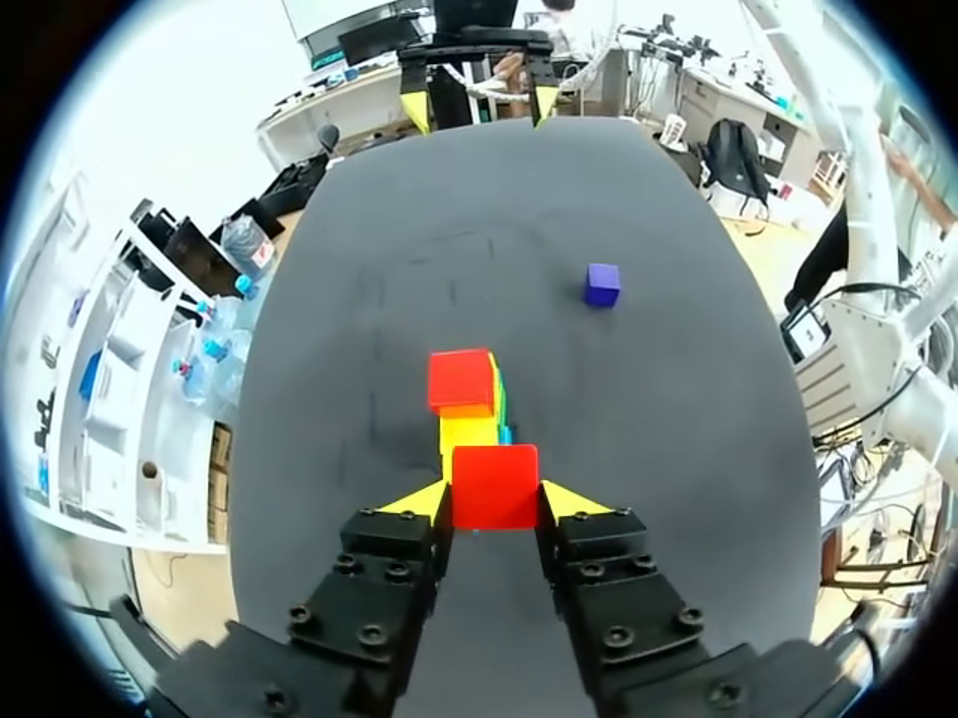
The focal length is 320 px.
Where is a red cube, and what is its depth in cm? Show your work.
Location: (494, 482)
Opposite edges: (452, 489), (538, 487)
Apparent span = √((538 - 452)² + (489 - 487)²) = 86 px
Real span ≈ 3.0 cm
Distance from the camera = focal length × real span / apparent span = 320 × 3.0 / 86 = 11.2 cm
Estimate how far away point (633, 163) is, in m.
0.408
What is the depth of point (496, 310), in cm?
31.5
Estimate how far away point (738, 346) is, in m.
0.265
